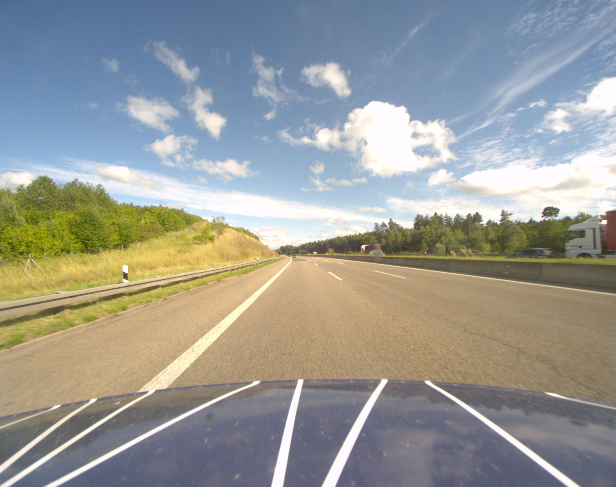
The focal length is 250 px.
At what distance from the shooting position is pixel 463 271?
1627 cm

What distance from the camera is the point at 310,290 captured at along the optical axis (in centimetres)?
1088

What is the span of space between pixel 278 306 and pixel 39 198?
61.9 m

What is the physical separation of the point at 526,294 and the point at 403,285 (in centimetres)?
427

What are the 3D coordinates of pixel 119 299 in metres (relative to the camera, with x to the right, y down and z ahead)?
(-6.12, 1.81, 7.76)

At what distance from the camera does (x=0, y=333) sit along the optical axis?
15.6ft

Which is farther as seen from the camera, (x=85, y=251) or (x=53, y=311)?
(x=85, y=251)

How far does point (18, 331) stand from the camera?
4.94m

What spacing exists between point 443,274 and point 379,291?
312 inches

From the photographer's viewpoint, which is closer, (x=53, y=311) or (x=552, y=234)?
(x=53, y=311)

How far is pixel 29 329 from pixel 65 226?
83.1 feet

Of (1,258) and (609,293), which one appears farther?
(1,258)

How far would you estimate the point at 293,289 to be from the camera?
445 inches

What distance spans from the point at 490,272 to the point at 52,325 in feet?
60.0

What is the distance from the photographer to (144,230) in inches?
1539

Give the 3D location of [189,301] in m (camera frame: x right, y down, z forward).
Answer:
(-4.47, 2.18, 9.07)

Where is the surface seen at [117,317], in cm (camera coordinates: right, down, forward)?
(-533, 209, 668)

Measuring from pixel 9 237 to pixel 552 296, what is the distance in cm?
3199

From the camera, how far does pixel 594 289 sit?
9.01 metres

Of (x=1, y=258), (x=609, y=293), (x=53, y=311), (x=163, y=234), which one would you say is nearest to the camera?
(x=53, y=311)

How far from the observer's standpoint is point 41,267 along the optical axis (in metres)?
15.8

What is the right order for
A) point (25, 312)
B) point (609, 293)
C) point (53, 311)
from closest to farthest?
point (25, 312) < point (53, 311) < point (609, 293)

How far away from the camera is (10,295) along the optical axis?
748 centimetres
